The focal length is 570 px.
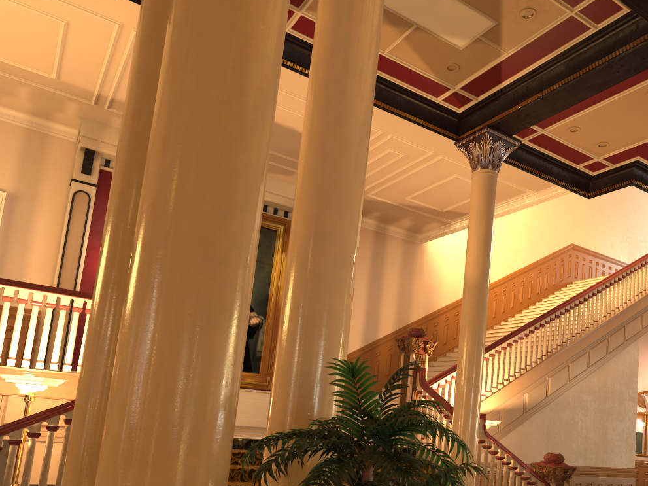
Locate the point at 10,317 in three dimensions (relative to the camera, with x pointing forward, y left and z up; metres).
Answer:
(9.43, 4.97, -1.22)

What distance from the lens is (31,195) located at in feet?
32.9

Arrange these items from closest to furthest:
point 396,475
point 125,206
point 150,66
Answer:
point 396,475, point 125,206, point 150,66

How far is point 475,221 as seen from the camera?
7.77 meters

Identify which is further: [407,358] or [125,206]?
[407,358]

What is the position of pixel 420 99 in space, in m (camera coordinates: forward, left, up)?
(7.98, -1.27, 1.89)

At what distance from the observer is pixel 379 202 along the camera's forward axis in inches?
475

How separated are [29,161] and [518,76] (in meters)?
7.79

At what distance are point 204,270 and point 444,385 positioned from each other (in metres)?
7.56

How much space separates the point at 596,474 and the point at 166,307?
1085 centimetres

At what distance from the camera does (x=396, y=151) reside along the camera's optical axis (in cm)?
981

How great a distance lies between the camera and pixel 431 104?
8.06 meters

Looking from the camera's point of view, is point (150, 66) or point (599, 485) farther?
point (599, 485)

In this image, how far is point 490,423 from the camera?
7676 mm

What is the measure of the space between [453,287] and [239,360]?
12.9 meters

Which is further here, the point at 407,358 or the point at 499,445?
the point at 407,358

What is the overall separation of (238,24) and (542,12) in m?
5.41

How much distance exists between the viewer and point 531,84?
7.25m

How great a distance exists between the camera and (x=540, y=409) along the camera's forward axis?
31.0 feet

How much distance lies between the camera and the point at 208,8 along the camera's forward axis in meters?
1.77

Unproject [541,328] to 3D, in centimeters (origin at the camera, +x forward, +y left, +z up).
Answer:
(979, -389, -148)

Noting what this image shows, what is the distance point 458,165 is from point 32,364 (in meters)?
7.77

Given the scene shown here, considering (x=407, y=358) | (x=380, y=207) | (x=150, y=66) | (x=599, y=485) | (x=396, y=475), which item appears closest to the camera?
(x=396, y=475)
